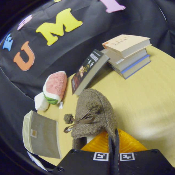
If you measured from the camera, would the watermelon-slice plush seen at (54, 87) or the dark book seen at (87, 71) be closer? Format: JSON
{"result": "dark book"}

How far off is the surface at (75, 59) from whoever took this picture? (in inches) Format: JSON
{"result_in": 28.4}

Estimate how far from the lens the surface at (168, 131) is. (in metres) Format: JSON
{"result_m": 0.120}

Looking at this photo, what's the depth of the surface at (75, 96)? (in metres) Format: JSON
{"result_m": 0.495}

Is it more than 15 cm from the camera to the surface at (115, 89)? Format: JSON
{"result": true}

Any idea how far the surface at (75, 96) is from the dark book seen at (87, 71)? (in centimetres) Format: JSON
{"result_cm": 17.8}

